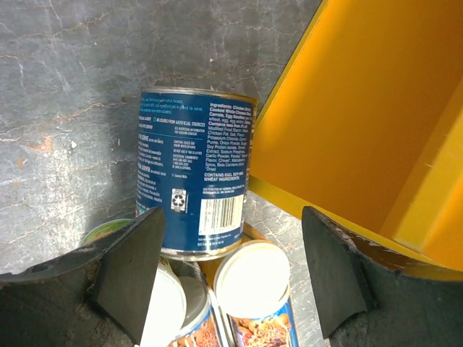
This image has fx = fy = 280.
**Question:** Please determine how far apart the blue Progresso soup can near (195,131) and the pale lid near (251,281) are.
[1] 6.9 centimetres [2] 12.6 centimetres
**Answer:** 2

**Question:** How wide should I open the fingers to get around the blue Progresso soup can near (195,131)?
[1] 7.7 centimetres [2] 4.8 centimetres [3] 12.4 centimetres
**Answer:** 1

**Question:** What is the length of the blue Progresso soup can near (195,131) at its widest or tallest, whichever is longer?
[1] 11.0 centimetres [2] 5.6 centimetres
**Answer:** 1

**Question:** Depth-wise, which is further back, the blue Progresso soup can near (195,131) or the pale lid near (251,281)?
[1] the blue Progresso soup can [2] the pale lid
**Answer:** 2

